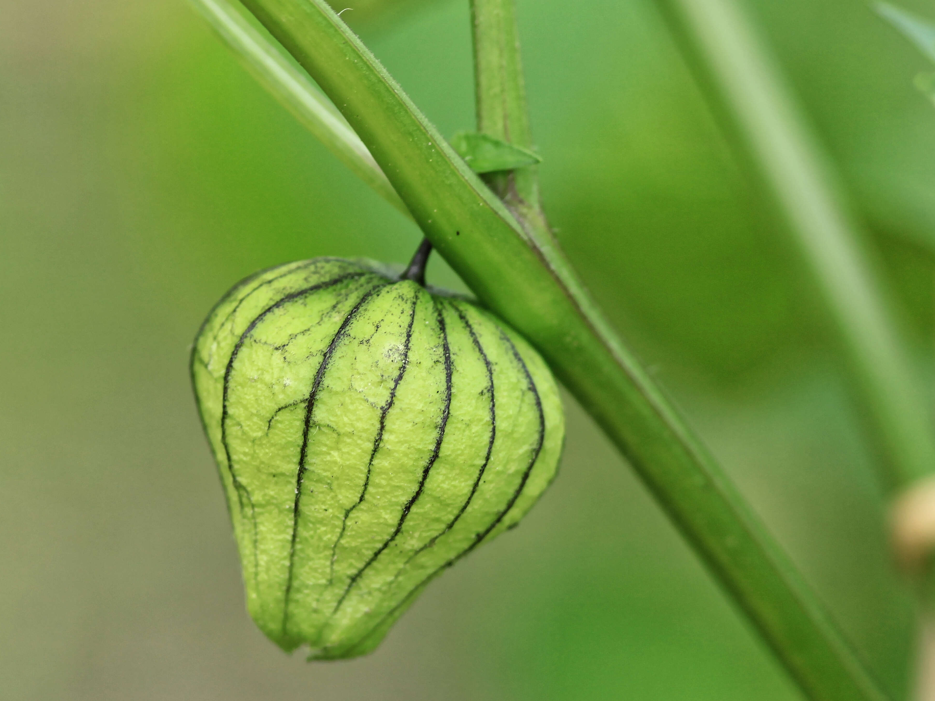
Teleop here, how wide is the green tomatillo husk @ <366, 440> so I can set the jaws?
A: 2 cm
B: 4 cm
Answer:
B
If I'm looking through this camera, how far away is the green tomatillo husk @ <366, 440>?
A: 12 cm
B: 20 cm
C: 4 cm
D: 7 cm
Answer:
B
